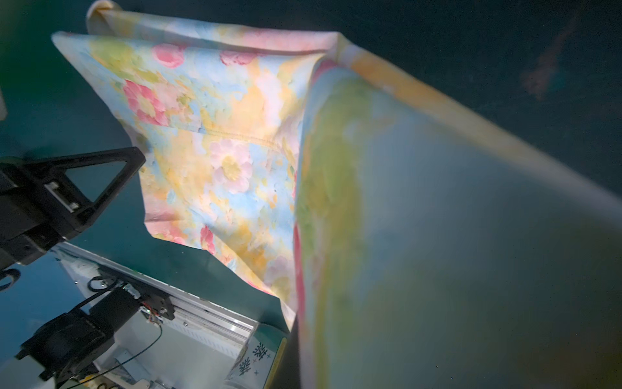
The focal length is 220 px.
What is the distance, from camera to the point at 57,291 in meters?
0.593

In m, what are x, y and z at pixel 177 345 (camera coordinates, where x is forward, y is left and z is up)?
(0.519, 0.322, -0.368)

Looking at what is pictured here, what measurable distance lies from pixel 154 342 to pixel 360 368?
0.762 meters

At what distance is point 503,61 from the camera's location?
0.122m

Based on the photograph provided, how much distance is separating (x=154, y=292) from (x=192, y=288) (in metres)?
0.112

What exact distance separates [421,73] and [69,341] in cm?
58.6

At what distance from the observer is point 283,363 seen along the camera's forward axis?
6.1 cm

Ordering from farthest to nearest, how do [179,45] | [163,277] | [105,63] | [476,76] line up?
[163,277], [105,63], [179,45], [476,76]

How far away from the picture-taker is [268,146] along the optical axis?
17.0 centimetres

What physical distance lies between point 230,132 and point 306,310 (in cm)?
14.1

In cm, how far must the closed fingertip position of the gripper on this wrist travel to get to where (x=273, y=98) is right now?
11.7

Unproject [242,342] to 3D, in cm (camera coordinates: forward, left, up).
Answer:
(38.9, 12.5, -27.1)

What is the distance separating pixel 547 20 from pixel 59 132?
523mm

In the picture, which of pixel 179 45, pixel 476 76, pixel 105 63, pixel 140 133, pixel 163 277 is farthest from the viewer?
pixel 163 277

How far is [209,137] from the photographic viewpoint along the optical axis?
18.8cm

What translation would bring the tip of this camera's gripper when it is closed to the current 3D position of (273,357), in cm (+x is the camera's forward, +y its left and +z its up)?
(20.4, 5.2, -17.6)

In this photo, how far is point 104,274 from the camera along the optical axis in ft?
1.523

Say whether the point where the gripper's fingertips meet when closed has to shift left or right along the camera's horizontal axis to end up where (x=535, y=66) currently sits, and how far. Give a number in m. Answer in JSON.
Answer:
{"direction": "right", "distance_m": 0.123}

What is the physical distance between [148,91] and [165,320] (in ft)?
1.639

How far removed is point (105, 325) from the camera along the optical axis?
0.390 meters

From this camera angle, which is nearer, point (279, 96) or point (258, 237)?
point (279, 96)

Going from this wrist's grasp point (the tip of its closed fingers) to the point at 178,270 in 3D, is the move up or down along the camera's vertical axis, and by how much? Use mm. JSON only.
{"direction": "down", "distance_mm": 90}

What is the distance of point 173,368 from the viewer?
0.621m

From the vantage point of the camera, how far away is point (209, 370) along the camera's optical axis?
513 mm

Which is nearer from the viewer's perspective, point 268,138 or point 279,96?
point 279,96

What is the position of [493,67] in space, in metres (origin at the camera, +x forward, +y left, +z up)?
(0.124, -0.104, 0.060)
